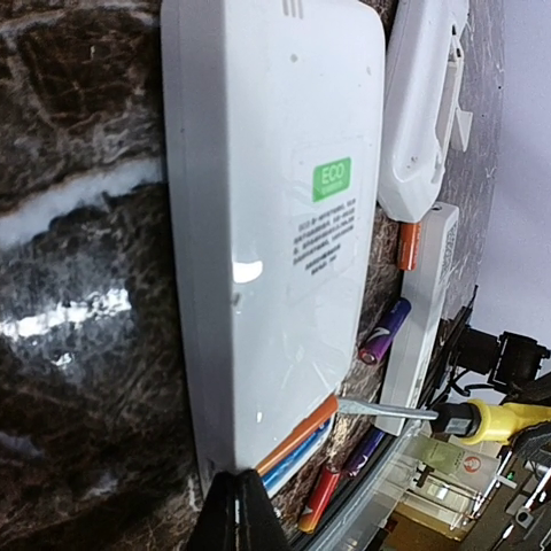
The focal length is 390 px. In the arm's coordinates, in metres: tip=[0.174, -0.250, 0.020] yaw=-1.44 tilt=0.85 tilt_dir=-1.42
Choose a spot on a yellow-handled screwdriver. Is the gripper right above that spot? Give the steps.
Yellow-handled screwdriver: at (475, 421)
Where the gripper would land: (202, 462)
Offset right in the picture ≈ 0.084 m
Offset up in the picture ≈ -0.018 m (measured parallel to the ground, though from here the point appears above the landing spot)
Picture right, in the arm's axes = (cos(yaw), sin(yaw)) = (cos(-1.44), sin(-1.44)) = (0.130, -0.991)
Picture up, in the arm's axes = (-sin(yaw), cos(yaw)) = (0.991, 0.130)
Move = offset right · picture right + offset up · picture up = 0.084 · (0.130, -0.991) + (-0.018) · (0.991, 0.130) = (-0.007, -0.086) m
New position = tip + move = (0.174, -0.250) + (-0.007, -0.086) = (0.167, -0.336) m
Distance to move = √((-0.007)² + (-0.086)²) = 0.086 m
Lined up (within 0.02 m)? 0.086 ≥ 0.02, so no
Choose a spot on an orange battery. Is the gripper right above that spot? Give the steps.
Orange battery: at (410, 240)
Where the gripper would land: (202, 462)
Offset right in the picture ≈ 0.126 m
Offset up in the picture ≈ 0.033 m
Picture right, in the arm's axes = (cos(yaw), sin(yaw)) = (cos(-1.44), sin(-1.44)) = (0.130, -0.991)
Picture up, in the arm's axes = (-sin(yaw), cos(yaw)) = (0.991, 0.130)
Move = offset right · picture right + offset up · picture up = 0.126 · (0.130, -0.991) + 0.033 · (0.991, 0.130) = (0.049, -0.121) m
New position = tip + move = (0.174, -0.250) + (0.049, -0.121) = (0.223, -0.371) m
Distance to move = √(0.049² + (-0.121)²) = 0.131 m
Lined up (within 0.02 m)? 0.131 ≥ 0.02, so no
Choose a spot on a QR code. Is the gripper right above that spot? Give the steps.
QR code: at (452, 232)
Where the gripper would land: (202, 462)
Offset right in the picture ≈ 0.156 m
Offset up in the picture ≈ 0.034 m
Picture right, in the arm's axes = (cos(yaw), sin(yaw)) = (cos(-1.44), sin(-1.44)) = (0.130, -0.991)
Picture up, in the arm's axes = (-sin(yaw), cos(yaw)) = (0.991, 0.130)
Move = offset right · picture right + offset up · picture up = 0.156 · (0.130, -0.991) + 0.034 · (0.991, 0.130) = (0.054, -0.150) m
New position = tip + move = (0.174, -0.250) + (0.054, -0.150) = (0.228, -0.400) m
Distance to move = √(0.054² + (-0.150)²) = 0.159 m
Lined up (within 0.02 m)? 0.159 ≥ 0.02, so no
